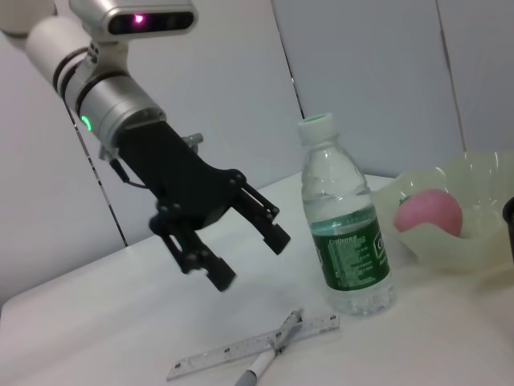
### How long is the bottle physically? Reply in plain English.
The object referred to as the bottle is roughly 17.9 centimetres long.

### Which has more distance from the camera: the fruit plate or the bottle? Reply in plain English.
Comparing how far the bottle and the fruit plate are from the camera, the farther is the fruit plate.

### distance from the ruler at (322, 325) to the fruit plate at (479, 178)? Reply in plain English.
The real-world distance between the ruler at (322, 325) and the fruit plate at (479, 178) is approximately 26.9 centimetres.

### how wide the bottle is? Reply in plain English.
The width of the bottle is 5.7 centimetres.

